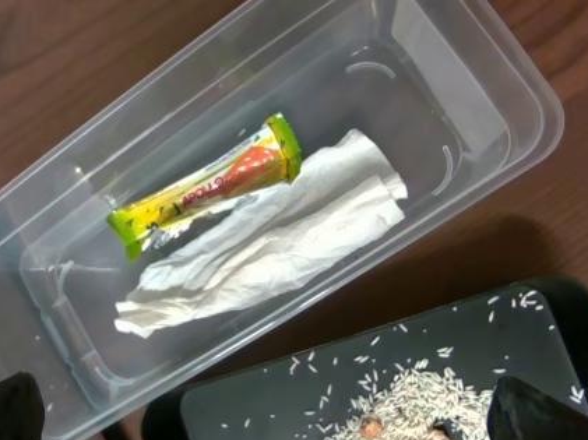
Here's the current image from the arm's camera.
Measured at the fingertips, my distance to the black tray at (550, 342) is 247 millimetres.
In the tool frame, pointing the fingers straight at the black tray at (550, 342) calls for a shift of 173 millimetres to the right and 91 millimetres down.
